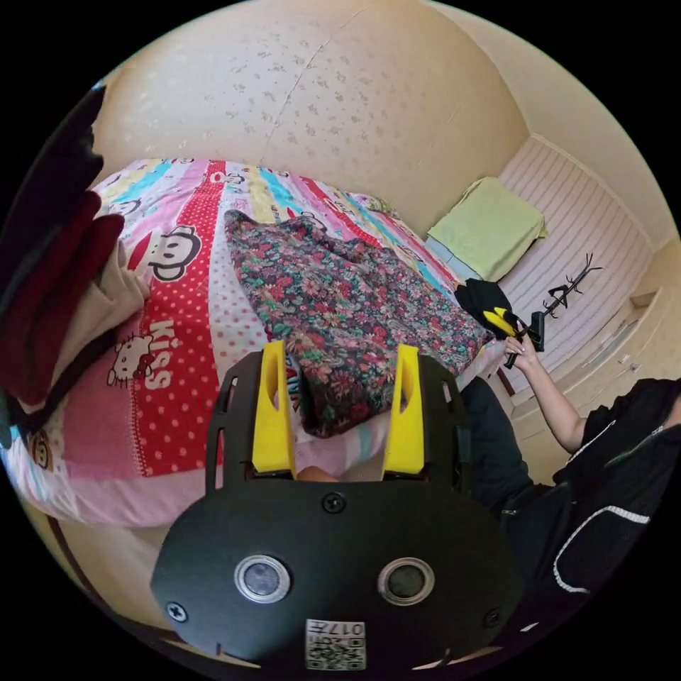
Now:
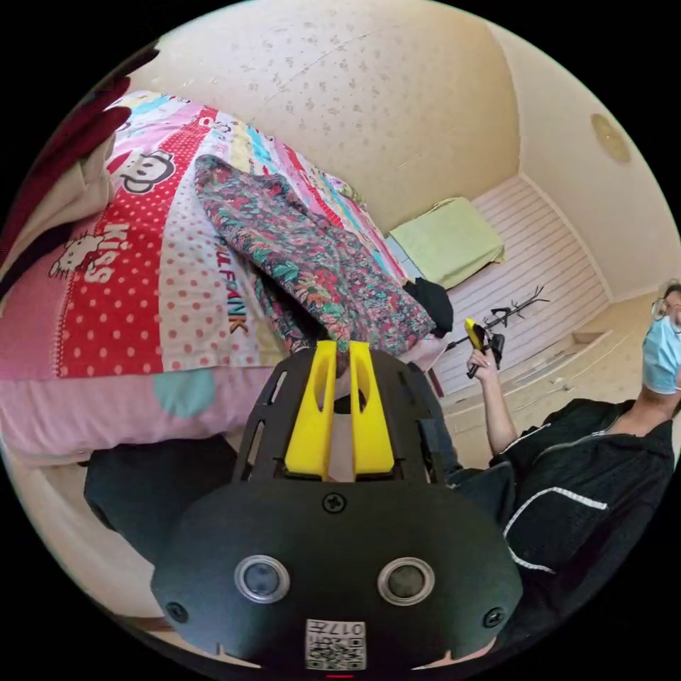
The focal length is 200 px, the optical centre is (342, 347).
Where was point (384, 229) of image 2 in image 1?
[421, 232]
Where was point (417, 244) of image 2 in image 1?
[458, 238]
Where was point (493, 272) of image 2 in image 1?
[540, 249]
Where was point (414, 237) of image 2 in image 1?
[453, 231]
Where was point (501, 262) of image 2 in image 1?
[545, 237]
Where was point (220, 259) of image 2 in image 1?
[270, 336]
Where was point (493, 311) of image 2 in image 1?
[550, 292]
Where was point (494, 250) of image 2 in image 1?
[536, 225]
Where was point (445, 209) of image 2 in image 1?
[475, 195]
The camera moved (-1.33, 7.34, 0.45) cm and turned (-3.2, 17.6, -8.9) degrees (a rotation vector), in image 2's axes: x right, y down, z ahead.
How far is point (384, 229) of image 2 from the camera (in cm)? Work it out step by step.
In image 1: (421, 232)
Lens distortion: too large to triangulate
Depth by eye ≈ 239.3 cm
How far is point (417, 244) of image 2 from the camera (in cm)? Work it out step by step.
In image 1: (458, 238)
Lens distortion: too large to triangulate
Depth by eye ≈ 232.0 cm
